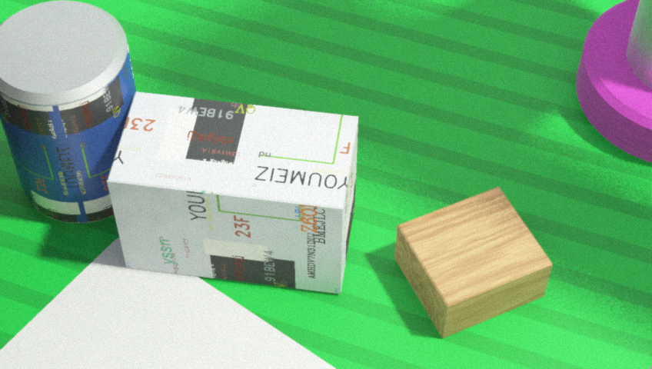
<question>Camera distance of the box at pixel [235, 191]?</question>
<answer>24.0 in</answer>
<question>Quick one: depth of the block at pixel [471, 261]?</question>
<answer>25.3 in</answer>
<question>Depth estimate for the can at pixel [64, 104], please.</question>
<answer>24.2 in</answer>
<question>Quick one: depth of the spot at pixel [22, 154]?</question>
<answer>25.8 in</answer>
